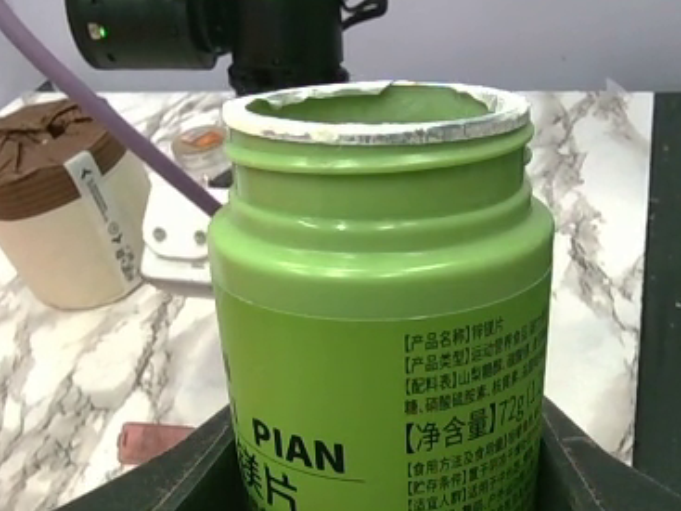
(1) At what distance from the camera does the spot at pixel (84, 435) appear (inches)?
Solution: 17.4 inches
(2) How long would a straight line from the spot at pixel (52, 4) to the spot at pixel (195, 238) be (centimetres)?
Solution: 67.5 centimetres
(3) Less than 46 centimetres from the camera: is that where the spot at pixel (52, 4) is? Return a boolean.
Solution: false
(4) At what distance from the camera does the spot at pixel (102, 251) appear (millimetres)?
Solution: 522 millimetres
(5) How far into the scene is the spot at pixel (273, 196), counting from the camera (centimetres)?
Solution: 8.9 centimetres
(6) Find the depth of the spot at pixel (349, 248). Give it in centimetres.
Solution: 8.6 centimetres
